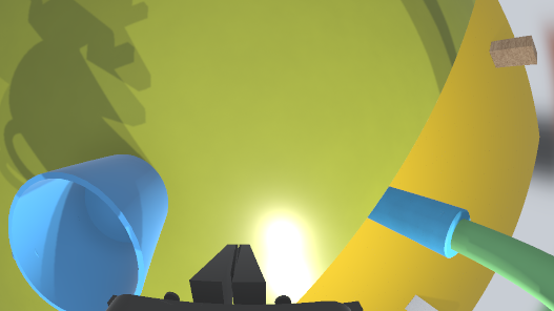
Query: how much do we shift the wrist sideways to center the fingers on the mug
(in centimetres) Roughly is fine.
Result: left by 14
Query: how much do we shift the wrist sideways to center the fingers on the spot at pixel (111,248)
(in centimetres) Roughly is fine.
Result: left by 12
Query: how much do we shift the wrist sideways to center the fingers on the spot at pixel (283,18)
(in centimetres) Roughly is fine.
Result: right by 3
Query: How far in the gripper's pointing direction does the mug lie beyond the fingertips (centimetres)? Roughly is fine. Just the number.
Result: 5
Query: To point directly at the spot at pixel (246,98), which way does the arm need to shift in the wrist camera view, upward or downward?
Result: up
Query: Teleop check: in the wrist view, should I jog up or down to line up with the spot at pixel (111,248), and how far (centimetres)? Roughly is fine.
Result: down by 4
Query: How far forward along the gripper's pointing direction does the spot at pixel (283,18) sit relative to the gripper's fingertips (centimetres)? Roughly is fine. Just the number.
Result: 13
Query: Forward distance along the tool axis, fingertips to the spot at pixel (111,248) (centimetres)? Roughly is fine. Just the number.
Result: 5
